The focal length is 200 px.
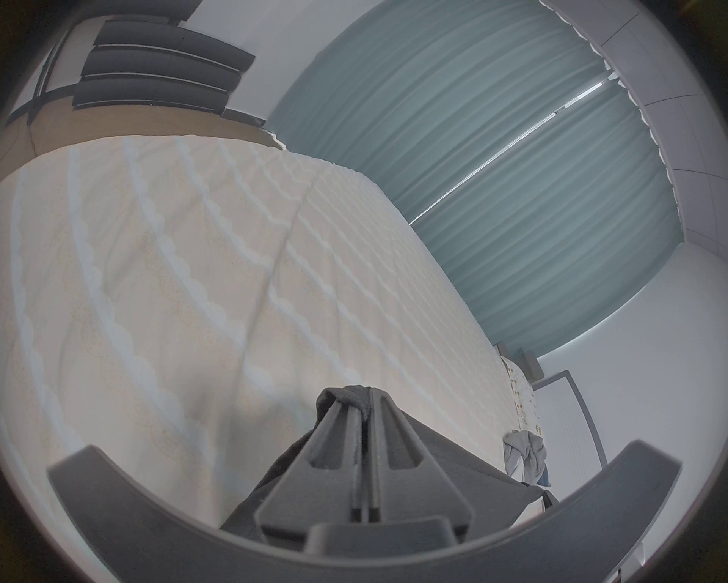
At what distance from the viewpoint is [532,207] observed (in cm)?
107.2

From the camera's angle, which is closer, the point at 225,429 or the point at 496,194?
the point at 225,429

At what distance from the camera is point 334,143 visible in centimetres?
137.0

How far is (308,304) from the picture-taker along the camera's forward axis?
0.784 ft

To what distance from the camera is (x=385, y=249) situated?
546 millimetres

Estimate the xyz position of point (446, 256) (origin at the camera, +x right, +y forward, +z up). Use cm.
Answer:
(64.0, 141.0, 26.4)

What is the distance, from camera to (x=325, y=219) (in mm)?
389

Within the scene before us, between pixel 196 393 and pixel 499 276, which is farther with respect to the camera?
pixel 499 276

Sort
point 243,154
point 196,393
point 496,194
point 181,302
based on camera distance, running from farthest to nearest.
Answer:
point 496,194, point 243,154, point 181,302, point 196,393

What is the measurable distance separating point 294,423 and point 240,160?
0.387m

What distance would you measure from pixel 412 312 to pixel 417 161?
128.8cm

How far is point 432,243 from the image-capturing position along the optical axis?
4.614 ft

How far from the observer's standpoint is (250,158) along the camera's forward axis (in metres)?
0.288

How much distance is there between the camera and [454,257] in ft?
4.574

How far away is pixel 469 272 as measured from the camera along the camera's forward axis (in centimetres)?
139.8

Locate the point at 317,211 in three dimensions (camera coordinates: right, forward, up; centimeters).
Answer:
(-9.1, 38.0, 16.1)

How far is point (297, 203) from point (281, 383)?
0.301 metres

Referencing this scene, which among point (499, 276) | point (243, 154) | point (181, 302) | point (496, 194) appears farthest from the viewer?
point (499, 276)

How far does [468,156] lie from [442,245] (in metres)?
0.681

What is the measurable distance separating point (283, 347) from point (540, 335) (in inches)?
83.50

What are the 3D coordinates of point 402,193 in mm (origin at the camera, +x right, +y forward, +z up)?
(299, 1345, 724)

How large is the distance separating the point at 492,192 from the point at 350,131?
117.4cm

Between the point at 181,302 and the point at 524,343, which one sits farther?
the point at 524,343
